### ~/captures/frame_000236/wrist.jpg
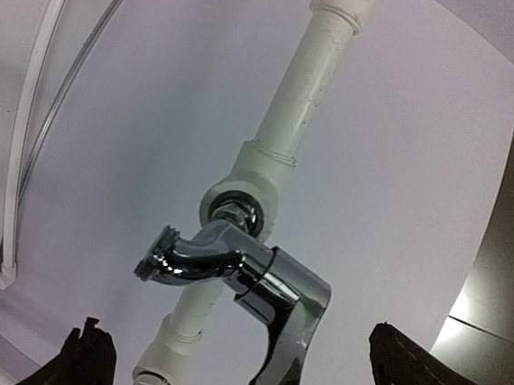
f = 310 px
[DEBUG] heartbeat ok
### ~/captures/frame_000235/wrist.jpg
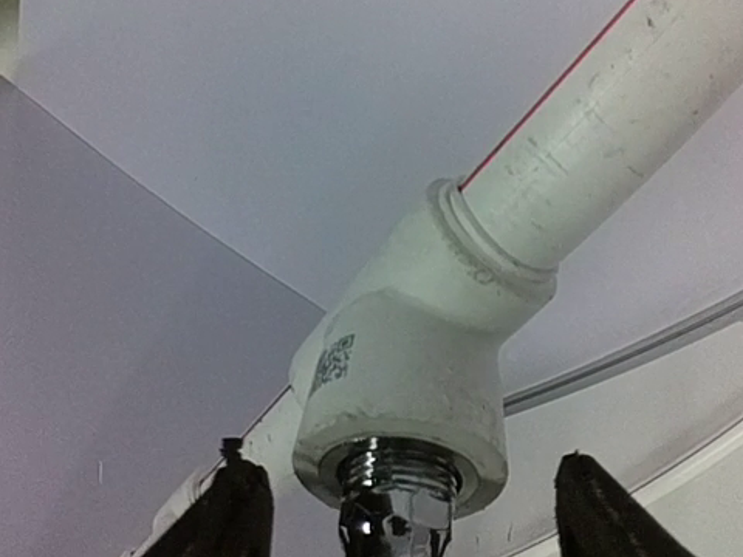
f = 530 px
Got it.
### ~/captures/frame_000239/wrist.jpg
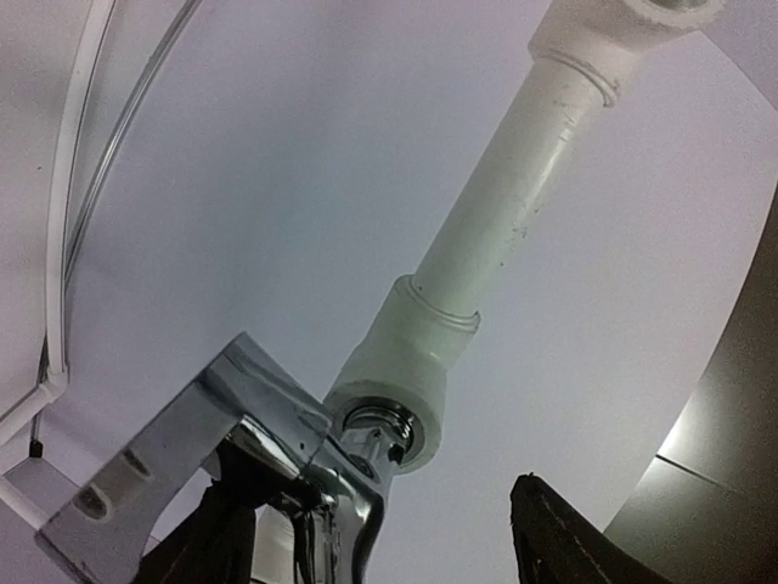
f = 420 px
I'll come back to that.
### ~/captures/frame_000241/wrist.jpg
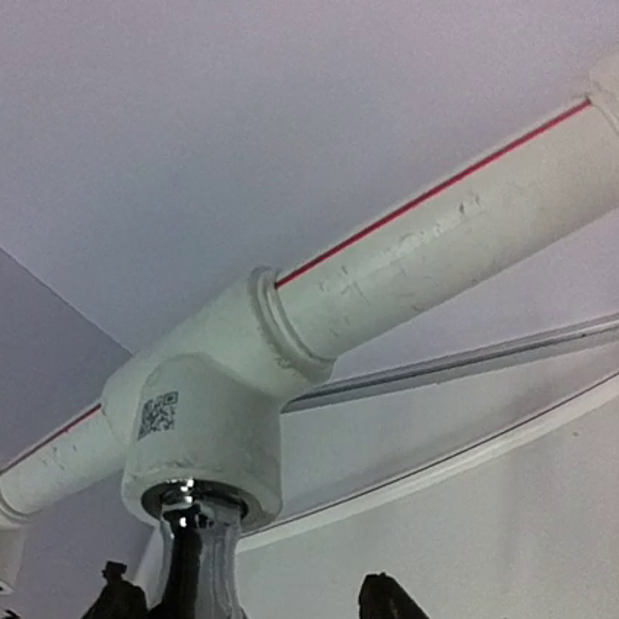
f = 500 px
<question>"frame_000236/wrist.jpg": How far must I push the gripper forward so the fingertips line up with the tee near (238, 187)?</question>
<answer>8.5 cm</answer>
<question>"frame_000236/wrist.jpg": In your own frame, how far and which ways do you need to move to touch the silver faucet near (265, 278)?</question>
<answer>0.8 cm to the right, 0.5 cm up and 3.0 cm forward</answer>
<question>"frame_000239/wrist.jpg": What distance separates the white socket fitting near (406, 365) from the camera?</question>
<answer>13.2 cm</answer>
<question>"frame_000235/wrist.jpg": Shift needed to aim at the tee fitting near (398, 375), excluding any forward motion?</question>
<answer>0.4 cm to the left and 2.4 cm up</answer>
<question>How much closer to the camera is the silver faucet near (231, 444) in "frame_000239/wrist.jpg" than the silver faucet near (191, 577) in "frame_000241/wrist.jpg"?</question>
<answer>2.1 cm</answer>
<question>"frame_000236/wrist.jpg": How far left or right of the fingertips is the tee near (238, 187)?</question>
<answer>0.3 cm to the left</answer>
